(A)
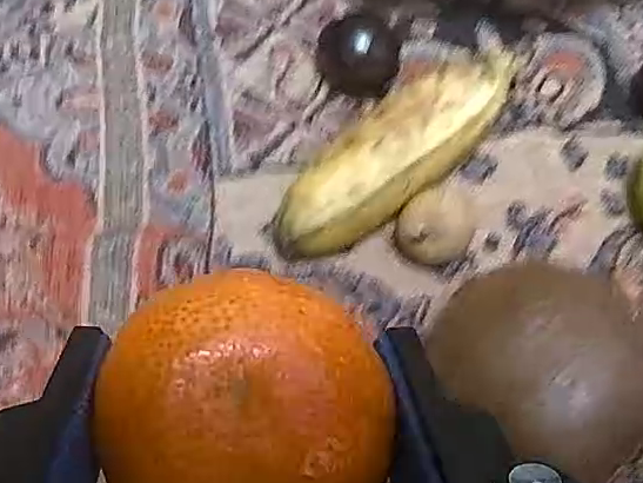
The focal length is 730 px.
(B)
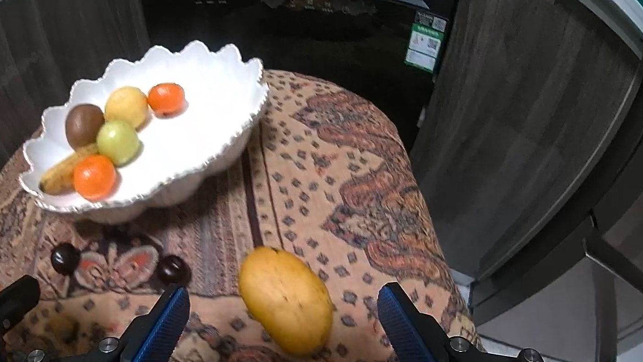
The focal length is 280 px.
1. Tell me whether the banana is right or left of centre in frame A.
right
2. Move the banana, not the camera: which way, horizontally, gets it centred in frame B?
right
